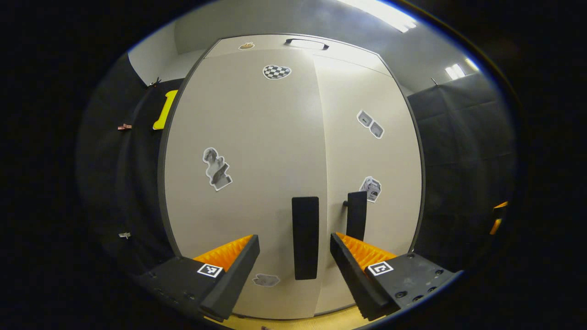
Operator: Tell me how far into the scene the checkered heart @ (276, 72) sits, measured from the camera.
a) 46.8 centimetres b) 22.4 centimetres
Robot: b
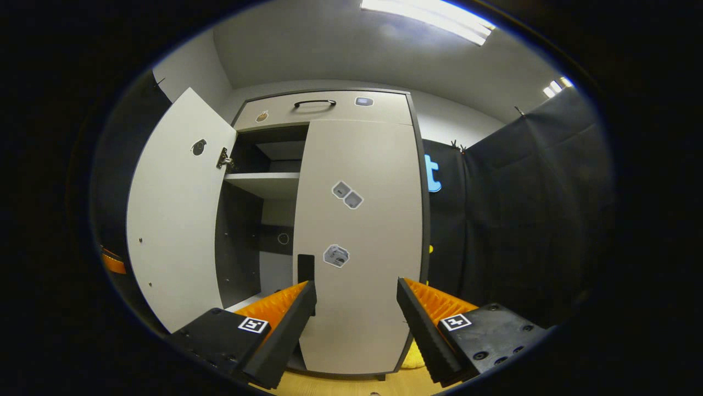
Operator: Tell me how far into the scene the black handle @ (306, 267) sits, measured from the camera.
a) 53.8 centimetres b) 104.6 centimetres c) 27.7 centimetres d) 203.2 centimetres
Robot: c
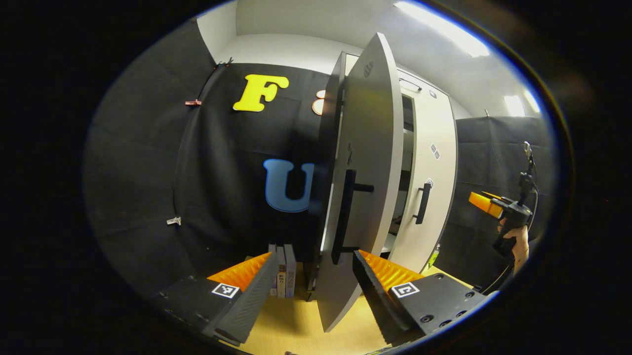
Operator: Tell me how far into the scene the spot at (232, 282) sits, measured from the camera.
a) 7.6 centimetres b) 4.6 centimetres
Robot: a
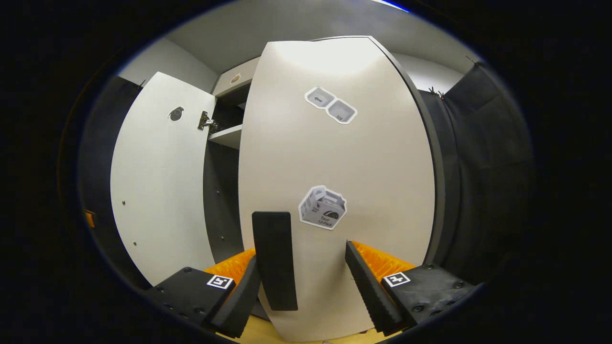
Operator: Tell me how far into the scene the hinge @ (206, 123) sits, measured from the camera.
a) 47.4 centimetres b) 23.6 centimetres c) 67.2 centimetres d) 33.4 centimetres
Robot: d
